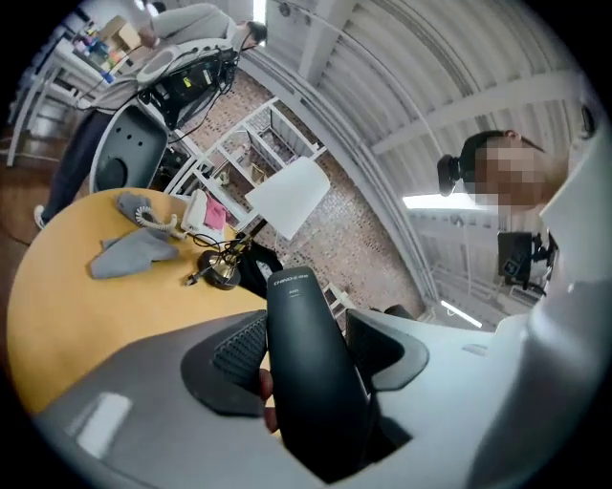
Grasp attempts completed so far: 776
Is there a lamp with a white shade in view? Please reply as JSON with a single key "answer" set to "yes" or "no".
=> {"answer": "yes"}
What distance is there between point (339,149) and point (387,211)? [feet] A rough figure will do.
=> 5 feet
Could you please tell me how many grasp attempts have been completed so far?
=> 776 grasp attempts
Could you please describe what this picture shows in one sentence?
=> A fisheye view of an indoor workspace shows a gripper holding a black object beside a rounded wooden table with grey cloths, a coiled cord and a lamp with a white shade, with people nearby.
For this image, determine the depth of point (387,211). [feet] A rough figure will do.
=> 9 feet
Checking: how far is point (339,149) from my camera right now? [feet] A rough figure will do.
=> 7 feet
